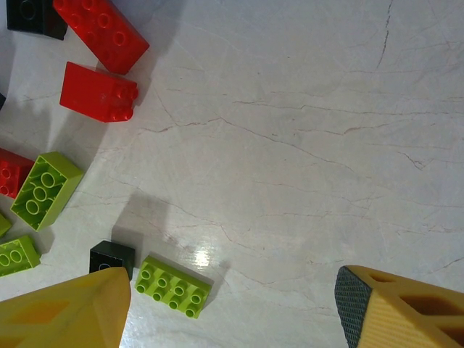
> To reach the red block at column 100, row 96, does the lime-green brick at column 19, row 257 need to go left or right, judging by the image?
right
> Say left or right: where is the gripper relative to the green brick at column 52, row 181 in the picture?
right
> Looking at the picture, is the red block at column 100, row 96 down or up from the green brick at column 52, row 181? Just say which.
up
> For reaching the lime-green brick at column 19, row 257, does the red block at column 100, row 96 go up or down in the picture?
down
